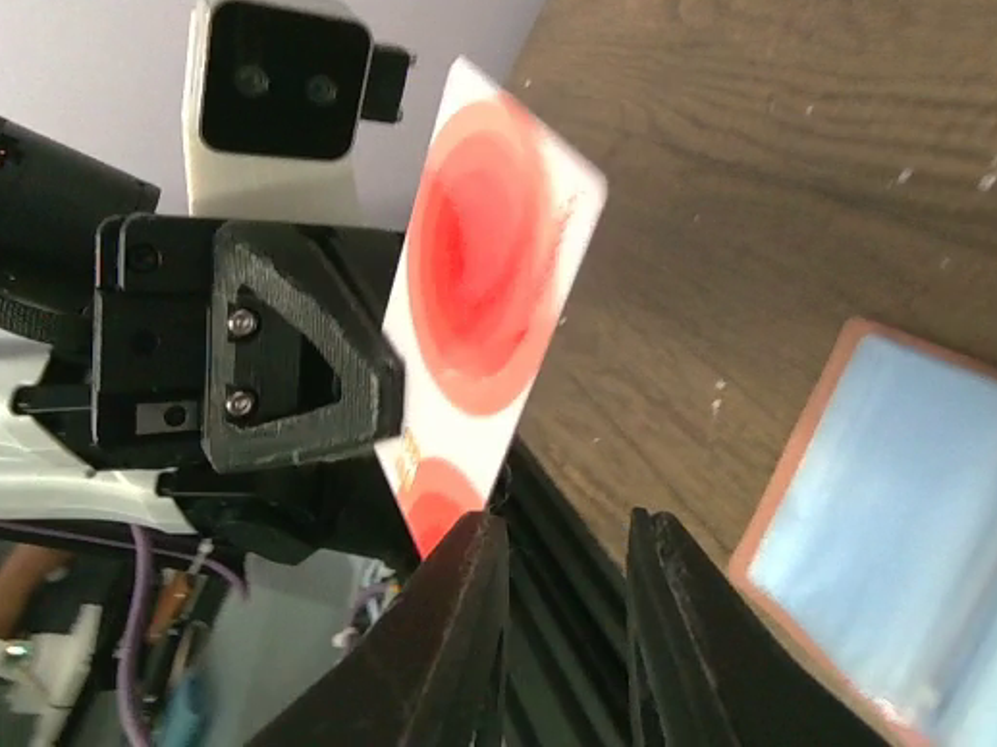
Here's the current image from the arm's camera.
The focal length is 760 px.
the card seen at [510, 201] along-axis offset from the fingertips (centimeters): 4.1
